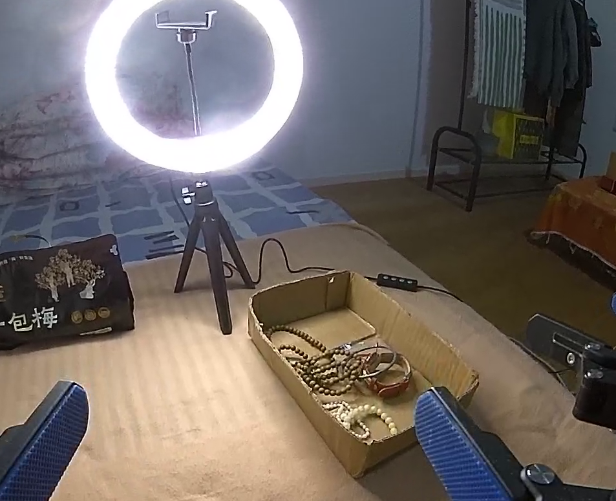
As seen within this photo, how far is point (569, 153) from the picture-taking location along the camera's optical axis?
87.26 inches

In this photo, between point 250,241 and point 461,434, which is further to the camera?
point 250,241

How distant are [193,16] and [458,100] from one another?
234.5 cm

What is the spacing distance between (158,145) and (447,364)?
0.429 metres

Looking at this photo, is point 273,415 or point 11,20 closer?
point 273,415

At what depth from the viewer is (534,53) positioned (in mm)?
1875

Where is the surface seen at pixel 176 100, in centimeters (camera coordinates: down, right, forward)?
(-46.7, -39.0, 111.7)

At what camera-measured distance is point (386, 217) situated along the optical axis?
181.8cm

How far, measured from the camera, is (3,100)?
114.4 cm

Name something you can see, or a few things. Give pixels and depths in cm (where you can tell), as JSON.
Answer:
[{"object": "black tripod", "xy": [216, 263], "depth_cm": 52.9}, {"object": "red-brown bangle", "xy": [392, 388]}, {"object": "dark snack bag", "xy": [48, 292], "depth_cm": 44.7}, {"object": "shallow cardboard box", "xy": [408, 318], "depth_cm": 49.1}, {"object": "white bead bracelet", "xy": [360, 419]}]

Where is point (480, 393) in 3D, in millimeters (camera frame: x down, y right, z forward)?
(174, 225, 450)

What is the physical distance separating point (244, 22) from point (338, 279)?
14.34 inches

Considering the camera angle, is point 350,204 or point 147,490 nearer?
point 147,490

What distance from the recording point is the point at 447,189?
217.1 cm

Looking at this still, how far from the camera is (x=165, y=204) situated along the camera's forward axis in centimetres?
98.1

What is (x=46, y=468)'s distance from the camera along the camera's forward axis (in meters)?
0.072

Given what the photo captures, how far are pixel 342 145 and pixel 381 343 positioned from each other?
1.728 meters

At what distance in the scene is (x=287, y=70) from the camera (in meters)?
0.450
